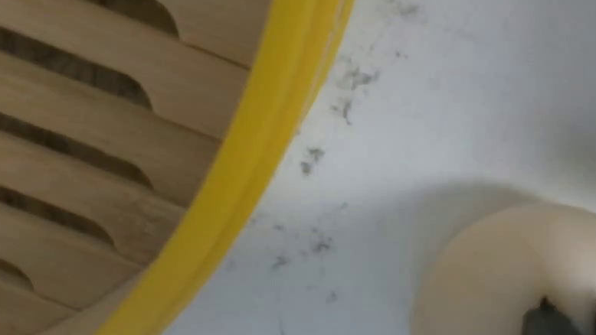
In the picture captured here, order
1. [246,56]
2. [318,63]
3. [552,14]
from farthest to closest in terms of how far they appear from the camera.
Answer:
[552,14], [246,56], [318,63]

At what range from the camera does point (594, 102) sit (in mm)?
142

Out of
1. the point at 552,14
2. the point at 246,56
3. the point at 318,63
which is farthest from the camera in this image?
the point at 552,14

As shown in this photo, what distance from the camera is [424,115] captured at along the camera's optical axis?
5.75 inches

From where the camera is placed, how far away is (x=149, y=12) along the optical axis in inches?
4.80

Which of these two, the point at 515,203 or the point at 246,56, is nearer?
the point at 246,56

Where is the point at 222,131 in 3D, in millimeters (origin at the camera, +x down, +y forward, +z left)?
(-6, 121, 13)

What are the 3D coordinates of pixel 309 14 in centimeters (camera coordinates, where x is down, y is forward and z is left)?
(-1.7, 7.8, -0.1)

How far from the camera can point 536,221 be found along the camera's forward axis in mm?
130

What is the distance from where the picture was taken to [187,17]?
0.117m

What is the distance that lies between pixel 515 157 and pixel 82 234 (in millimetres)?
89

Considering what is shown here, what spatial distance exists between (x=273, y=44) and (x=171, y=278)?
0.107 feet

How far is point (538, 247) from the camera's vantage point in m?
0.124

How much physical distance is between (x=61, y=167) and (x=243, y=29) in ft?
0.140

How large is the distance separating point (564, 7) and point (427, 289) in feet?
0.202

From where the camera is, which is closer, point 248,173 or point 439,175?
point 248,173

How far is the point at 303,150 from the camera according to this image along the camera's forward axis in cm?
15.1

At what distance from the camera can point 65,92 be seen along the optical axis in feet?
0.405

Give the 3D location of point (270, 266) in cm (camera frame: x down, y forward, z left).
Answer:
(2.3, 15.9, 0.6)

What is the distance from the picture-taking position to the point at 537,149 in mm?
145

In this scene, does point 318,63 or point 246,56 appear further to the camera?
point 246,56

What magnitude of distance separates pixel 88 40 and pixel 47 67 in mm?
13
